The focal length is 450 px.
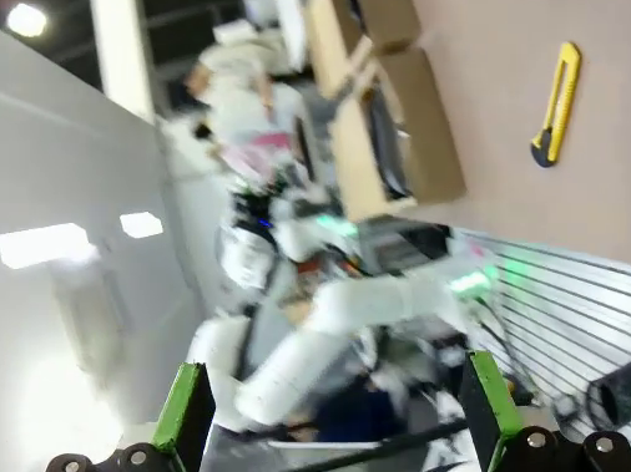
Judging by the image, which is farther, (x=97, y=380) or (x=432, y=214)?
(x=97, y=380)

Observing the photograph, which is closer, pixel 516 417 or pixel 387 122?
pixel 516 417

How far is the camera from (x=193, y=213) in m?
6.243

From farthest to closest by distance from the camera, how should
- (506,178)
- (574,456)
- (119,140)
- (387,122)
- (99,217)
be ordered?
(119,140) → (99,217) → (387,122) → (506,178) → (574,456)

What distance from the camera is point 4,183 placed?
7.376 feet

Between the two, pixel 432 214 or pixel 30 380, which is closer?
pixel 432 214

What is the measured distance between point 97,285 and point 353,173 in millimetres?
2952

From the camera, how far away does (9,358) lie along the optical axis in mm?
1919

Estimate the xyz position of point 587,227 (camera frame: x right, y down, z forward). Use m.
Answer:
(0.271, -0.011, 0.396)

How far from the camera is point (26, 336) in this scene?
7.013 ft

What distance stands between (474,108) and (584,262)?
294mm

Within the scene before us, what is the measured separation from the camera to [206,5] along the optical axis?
17.881ft

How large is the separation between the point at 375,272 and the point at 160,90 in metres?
4.356

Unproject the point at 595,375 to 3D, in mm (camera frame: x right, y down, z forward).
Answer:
(461, 224, 622)

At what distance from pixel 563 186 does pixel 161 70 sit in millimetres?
6088

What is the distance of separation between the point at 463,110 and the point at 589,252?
0.292 m

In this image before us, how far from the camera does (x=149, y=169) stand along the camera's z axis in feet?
18.014

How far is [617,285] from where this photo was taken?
541 mm

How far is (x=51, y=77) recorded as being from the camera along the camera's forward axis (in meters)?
3.111

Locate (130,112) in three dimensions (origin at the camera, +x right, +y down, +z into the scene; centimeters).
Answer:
(-225.5, -152.7, 511.1)

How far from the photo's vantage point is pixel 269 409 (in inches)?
35.63

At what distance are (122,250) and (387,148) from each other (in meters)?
3.756

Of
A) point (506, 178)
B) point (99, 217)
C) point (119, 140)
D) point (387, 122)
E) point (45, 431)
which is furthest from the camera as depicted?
point (119, 140)
